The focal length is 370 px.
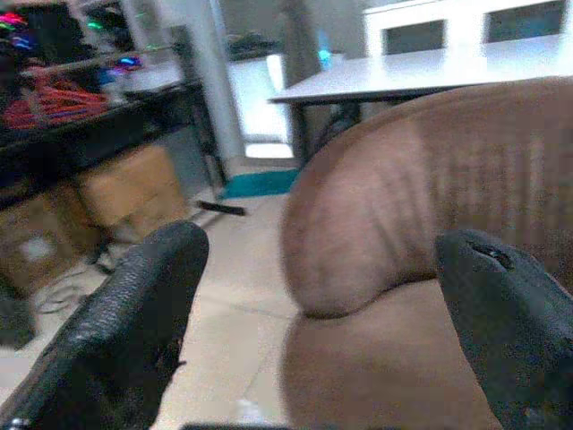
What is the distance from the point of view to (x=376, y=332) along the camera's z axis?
0.672 m

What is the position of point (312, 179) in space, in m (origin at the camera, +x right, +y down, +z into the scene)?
(0.042, -0.069, 0.721)

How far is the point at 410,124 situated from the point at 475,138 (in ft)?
0.423

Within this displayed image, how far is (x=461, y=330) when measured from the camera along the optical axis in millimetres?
89

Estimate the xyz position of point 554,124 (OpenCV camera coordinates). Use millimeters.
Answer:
(480, -165, 661)

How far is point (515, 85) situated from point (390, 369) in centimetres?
60.9

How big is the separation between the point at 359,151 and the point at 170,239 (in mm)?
682

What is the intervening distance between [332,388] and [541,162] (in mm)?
551

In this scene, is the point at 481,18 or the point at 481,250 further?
the point at 481,18

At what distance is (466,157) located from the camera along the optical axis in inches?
28.27

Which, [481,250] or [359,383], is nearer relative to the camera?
[481,250]

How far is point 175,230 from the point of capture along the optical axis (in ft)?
0.311

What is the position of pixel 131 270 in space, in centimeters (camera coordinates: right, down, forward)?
(-3.2, 1.1, 7.2)

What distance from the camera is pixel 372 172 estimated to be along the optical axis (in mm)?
726

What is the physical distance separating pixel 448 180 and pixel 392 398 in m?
0.424

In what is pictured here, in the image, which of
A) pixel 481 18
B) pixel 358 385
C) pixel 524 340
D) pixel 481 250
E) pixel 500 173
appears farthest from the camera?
pixel 481 18

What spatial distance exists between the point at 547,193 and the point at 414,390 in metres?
0.432

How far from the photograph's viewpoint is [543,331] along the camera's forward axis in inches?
2.46

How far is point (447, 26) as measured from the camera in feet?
4.424

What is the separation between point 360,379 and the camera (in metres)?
0.587

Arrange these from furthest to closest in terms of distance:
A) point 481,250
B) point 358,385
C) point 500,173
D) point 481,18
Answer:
point 481,18, point 500,173, point 358,385, point 481,250

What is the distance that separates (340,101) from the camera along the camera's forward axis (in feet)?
3.218

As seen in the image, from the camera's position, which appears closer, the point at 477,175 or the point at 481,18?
the point at 477,175
